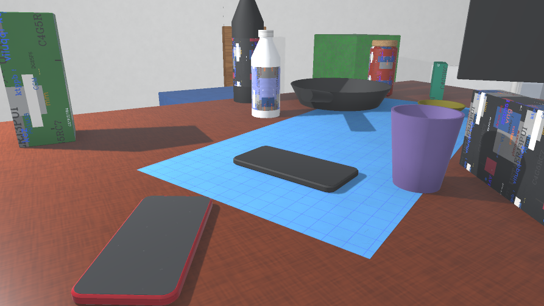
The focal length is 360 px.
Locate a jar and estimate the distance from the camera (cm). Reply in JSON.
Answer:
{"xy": [383, 62], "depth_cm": 93.3}

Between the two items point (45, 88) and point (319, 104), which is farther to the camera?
point (319, 104)

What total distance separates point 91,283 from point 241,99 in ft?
2.19

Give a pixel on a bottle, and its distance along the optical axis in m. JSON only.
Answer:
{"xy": [265, 77], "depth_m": 0.709}

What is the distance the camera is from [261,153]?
0.51 m

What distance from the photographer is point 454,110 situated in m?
0.41

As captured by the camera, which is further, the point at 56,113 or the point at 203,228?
the point at 56,113

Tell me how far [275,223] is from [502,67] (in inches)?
19.43

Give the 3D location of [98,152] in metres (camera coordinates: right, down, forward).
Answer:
(-0.254, -0.001, 0.531)

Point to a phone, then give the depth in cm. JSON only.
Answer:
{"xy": [147, 254], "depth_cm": 28.0}

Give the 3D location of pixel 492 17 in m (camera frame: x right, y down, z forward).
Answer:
(0.349, -0.215, 0.574)

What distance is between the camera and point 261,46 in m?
0.70

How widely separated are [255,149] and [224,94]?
2.03 meters

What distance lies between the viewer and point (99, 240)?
313 millimetres

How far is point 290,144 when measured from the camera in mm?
570

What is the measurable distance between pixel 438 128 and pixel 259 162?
0.22m

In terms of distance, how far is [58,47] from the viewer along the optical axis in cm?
53.1

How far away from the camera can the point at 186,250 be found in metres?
0.28

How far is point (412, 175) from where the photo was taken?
40.1 cm

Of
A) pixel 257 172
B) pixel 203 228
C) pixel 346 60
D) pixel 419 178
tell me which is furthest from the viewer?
pixel 346 60

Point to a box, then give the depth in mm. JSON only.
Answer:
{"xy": [438, 80], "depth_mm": 919}
